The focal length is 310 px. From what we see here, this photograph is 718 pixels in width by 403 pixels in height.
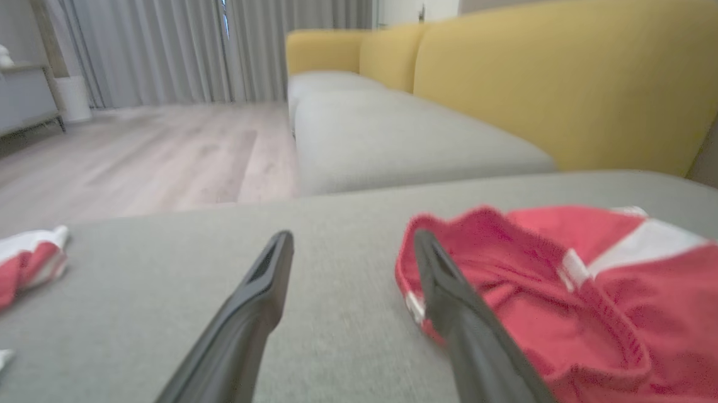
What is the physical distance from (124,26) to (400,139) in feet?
11.787

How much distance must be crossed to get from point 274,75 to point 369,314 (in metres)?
3.626

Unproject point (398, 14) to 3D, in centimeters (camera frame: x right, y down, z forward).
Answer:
(32.8, -154.7, 258.5)

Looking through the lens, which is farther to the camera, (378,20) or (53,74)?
(378,20)

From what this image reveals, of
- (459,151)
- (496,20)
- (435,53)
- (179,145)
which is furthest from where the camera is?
(179,145)

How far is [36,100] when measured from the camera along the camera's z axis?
1958mm

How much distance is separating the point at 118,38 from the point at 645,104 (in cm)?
399.7

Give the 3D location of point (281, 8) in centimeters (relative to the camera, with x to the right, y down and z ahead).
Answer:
(-78.6, -197.3, 316.5)

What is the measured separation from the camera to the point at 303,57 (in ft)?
8.593

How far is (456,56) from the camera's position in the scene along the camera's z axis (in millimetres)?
1194

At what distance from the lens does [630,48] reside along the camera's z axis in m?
0.596

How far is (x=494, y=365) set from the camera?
60 mm

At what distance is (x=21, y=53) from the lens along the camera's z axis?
2.178 m

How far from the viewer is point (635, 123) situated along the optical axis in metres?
0.627

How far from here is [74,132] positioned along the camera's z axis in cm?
220.9

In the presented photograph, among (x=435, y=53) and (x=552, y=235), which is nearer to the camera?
(x=552, y=235)

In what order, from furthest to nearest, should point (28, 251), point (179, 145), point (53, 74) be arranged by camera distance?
point (53, 74) > point (179, 145) > point (28, 251)

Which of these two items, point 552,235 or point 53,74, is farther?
point 53,74

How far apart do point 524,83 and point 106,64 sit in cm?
382.1

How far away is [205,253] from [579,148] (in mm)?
787

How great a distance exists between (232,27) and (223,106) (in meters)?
0.814

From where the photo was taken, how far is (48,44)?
227.4cm

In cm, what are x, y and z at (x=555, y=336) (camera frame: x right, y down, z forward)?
(13.0, 8.9, 19.9)
